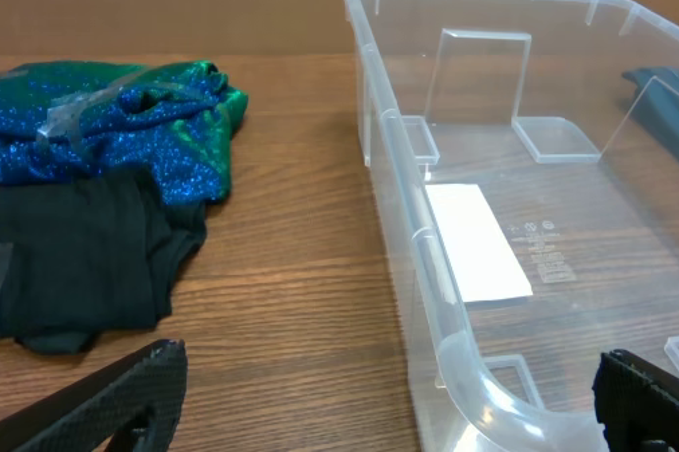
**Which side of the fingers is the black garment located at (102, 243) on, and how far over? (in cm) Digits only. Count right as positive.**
-17.5

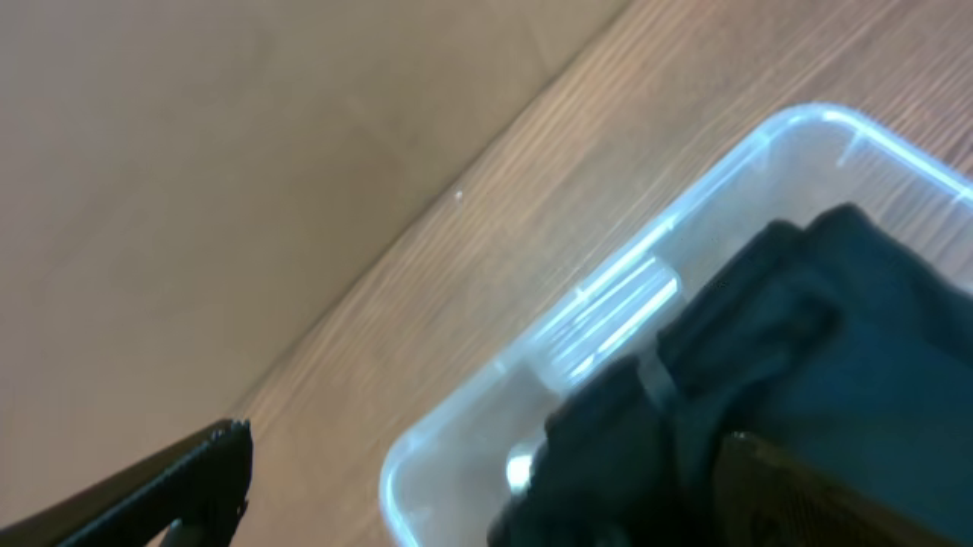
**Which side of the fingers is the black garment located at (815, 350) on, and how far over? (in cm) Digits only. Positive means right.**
13.6

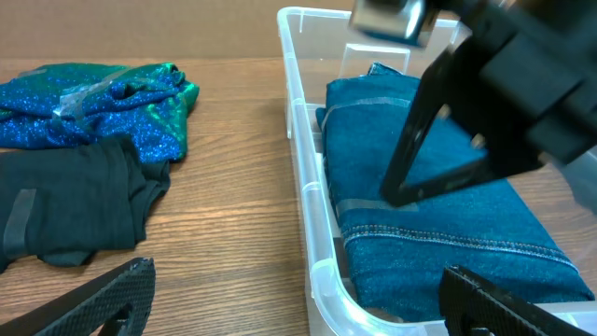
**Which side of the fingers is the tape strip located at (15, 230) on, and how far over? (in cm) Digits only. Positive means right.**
-21.6

